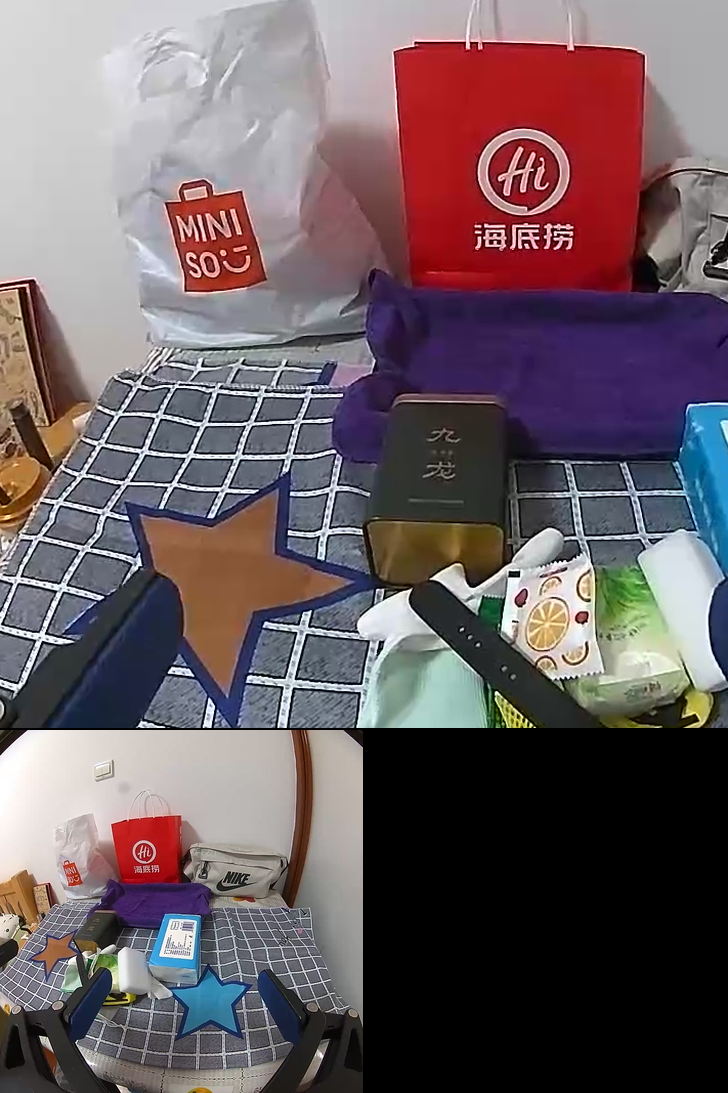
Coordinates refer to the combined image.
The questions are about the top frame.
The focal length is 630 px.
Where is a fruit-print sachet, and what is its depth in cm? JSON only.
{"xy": [546, 612], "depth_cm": 29.1}
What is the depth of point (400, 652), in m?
0.305
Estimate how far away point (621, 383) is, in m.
0.540
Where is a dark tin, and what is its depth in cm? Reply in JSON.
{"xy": [443, 485], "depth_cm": 35.9}
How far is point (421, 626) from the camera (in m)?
0.306
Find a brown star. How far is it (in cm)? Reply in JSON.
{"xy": [233, 588], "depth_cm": 36.9}
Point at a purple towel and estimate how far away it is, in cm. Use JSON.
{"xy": [561, 362], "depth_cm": 56.9}
